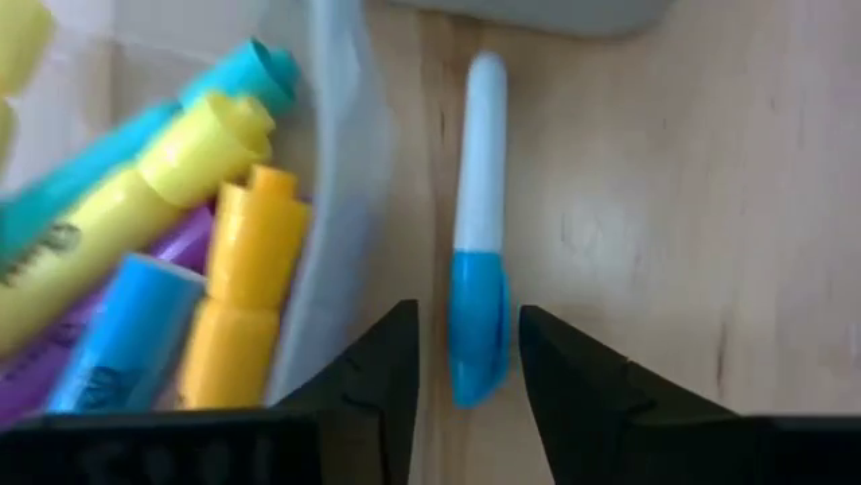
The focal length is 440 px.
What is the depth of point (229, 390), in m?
0.086
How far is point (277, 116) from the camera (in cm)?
11.7
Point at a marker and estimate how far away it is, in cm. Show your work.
Location: (479, 284)
Edges: (478, 54), (478, 402)
Size in pixels = 402 − 54 = 348 px
Physical size ≈ 8.7 cm
Depth = focal length × physical size ÷ size in pixels = 440 × 8.7 ÷ 348 = 11.0 cm
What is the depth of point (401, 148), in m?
0.117
